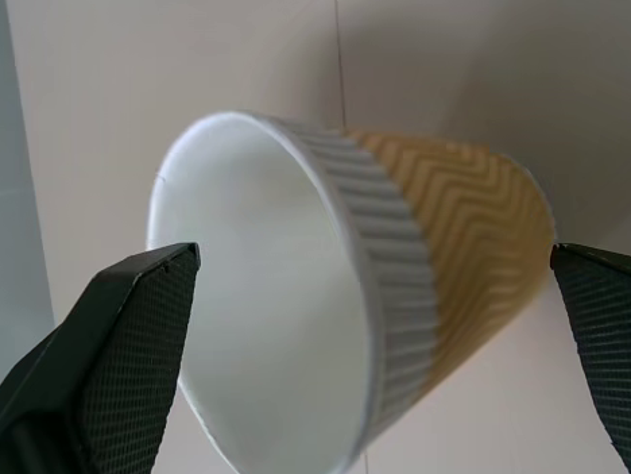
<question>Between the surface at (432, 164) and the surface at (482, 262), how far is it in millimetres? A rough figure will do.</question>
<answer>24 mm</answer>
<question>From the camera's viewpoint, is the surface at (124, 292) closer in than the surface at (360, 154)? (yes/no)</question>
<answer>yes</answer>
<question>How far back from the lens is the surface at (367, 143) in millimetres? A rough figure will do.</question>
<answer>112 mm</answer>
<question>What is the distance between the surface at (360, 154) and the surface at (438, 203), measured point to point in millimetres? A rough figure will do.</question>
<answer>19 mm</answer>
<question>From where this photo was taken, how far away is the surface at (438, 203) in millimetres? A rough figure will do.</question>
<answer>107 mm</answer>
